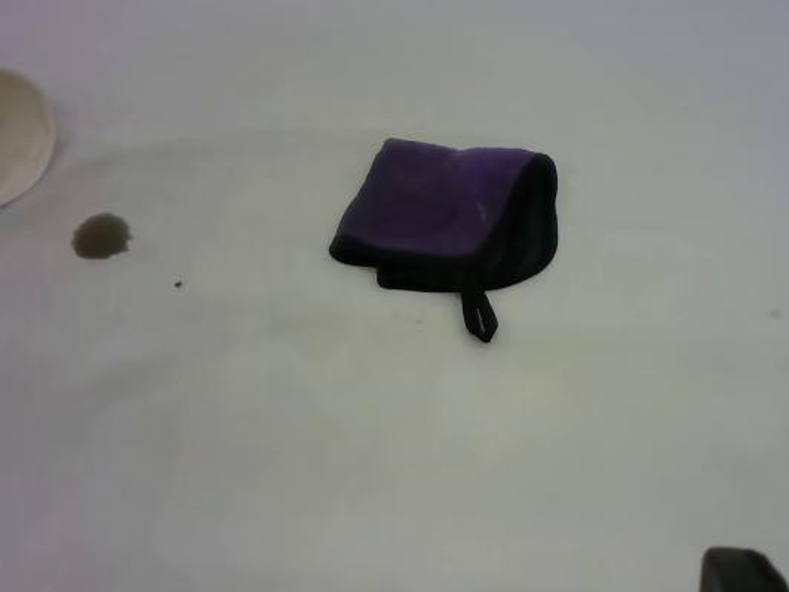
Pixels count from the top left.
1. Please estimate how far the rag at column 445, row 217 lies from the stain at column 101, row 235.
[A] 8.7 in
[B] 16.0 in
A
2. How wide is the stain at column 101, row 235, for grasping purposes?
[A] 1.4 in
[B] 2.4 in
A
